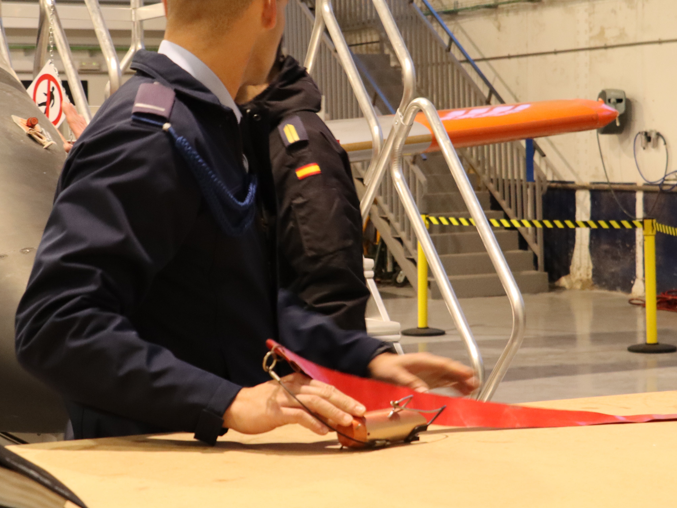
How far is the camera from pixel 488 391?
3.89 metres

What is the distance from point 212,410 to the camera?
149 centimetres

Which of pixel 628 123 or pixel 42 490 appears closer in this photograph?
pixel 42 490

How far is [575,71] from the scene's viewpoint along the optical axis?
482 inches

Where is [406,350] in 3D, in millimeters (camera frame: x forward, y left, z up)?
(8359, -564, -800)

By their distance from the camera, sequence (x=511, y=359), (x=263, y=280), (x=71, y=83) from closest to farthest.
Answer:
(x=263, y=280) < (x=511, y=359) < (x=71, y=83)

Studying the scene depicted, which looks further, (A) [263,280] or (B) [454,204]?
(B) [454,204]

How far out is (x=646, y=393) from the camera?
1.92 m

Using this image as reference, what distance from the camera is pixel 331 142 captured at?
8.76 feet

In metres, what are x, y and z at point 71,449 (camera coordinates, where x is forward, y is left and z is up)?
(1.49, 0.39, -0.28)

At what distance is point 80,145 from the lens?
155 centimetres

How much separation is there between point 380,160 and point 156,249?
2.92 metres

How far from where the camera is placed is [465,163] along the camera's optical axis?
13.7m

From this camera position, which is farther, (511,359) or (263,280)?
(511,359)

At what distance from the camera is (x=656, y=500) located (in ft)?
3.82

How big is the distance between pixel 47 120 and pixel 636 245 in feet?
29.8

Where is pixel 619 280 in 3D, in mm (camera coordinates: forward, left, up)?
(11988, -3360, -321)

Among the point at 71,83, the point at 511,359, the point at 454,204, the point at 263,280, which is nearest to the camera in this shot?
the point at 263,280

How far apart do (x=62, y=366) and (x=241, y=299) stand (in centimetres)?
34

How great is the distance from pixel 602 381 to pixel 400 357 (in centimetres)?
564

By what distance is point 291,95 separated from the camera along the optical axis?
279cm

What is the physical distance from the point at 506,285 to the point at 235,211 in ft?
8.02

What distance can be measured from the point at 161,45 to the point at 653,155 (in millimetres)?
10325
